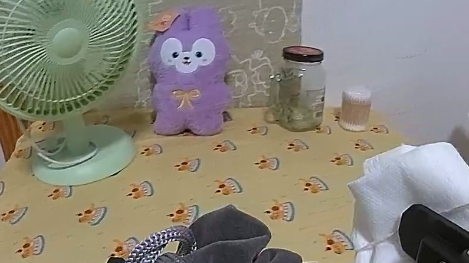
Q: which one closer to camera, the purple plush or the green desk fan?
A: green desk fan
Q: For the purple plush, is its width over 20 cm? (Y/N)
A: N
